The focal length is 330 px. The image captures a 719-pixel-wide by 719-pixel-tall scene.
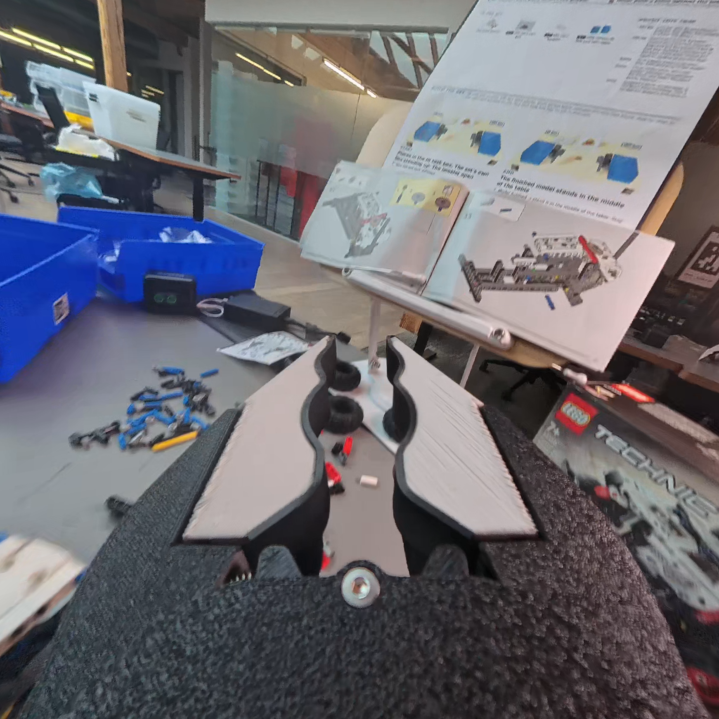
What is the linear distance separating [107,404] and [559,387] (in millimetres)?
2443

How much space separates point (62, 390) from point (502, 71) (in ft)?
1.955

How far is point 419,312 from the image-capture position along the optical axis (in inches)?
14.63

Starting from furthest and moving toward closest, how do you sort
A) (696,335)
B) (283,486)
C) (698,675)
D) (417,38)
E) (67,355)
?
(417,38)
(696,335)
(67,355)
(698,675)
(283,486)

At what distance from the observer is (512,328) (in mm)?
327

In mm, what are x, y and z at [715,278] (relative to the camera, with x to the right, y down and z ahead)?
(1973, -443, 1833)

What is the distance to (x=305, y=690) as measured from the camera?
0.131 ft

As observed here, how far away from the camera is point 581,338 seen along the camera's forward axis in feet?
1.001

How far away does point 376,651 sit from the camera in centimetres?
4.3

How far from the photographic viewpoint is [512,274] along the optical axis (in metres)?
0.334

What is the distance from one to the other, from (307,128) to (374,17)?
1.348 m

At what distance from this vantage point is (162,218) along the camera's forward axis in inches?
28.82

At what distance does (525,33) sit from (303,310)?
233.9 cm

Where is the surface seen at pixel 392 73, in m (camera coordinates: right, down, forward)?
(0.371, -3.144, 3.816)

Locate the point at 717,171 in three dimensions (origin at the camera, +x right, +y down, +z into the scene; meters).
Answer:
(2.692, -1.404, 2.526)

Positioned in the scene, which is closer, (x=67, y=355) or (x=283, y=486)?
(x=283, y=486)

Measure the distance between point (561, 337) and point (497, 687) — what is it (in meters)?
0.327

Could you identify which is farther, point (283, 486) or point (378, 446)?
point (378, 446)

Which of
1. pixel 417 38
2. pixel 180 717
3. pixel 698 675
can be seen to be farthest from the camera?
pixel 417 38

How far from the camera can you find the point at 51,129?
12.622ft

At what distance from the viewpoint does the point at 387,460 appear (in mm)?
371

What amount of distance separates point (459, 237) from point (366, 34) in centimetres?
490.5

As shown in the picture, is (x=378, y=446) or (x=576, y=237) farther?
(x=378, y=446)
